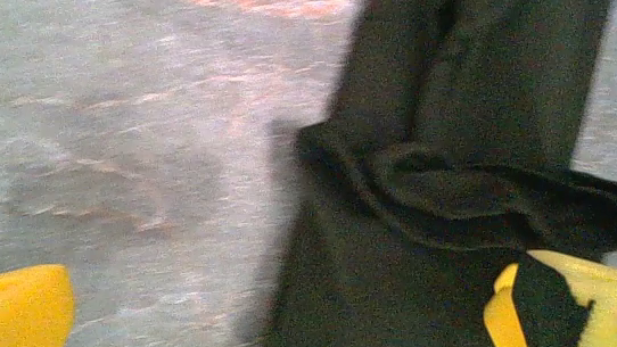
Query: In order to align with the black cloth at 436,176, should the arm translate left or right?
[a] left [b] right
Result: b
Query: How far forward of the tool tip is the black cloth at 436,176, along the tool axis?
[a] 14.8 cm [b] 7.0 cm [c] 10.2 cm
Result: c
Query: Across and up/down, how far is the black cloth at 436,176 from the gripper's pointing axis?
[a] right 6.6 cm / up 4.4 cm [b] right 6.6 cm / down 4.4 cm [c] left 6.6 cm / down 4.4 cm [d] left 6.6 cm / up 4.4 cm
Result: b
